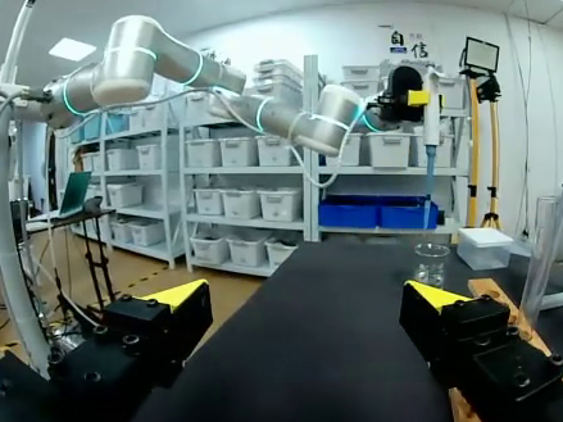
Tell me which of the spot at pixel (230, 321) and the spot at pixel (445, 105) is more distant from the lens.
The spot at pixel (445, 105)

How far is the spot at pixel (135, 150) from the spot at pixel (95, 218) (m)?
1.77 m

How far does the spot at pixel (135, 150) lie from the point of view of this shot (m)?
2.80 m

Can you tell how far the spot at pixel (95, 218) is from the camera (m)?
1.32 m

